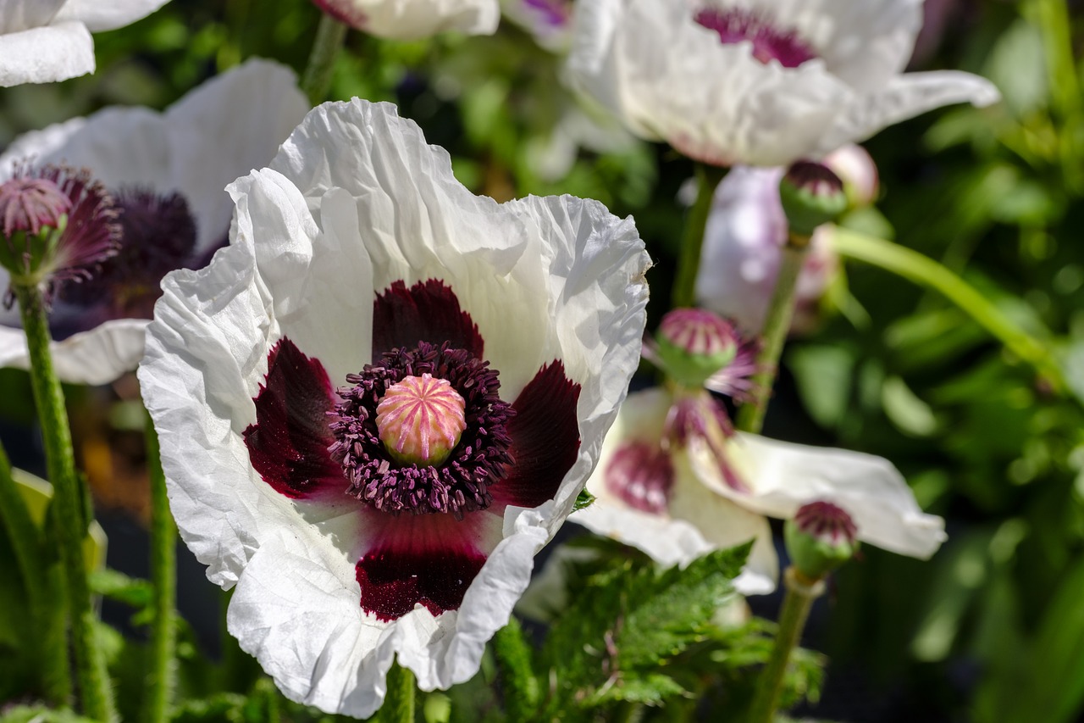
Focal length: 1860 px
Is the ring of purple stamen at <424, 479> farther from the camera than the spot at pixel <131, 308>, or is it the other way around?

spot at pixel <131, 308>

Camera-to-faded white petal at <832, 484> range, in mm? Leave out the unit.

492

For this image, determine the depth of the green stem at <65, 506>. Measure in mm. Leave out the unit.

425

camera-to-poppy seed capsule at <820, 538> minus camera-to-spot at pixel <196, 356>, in mm? Leave out the unit.

60

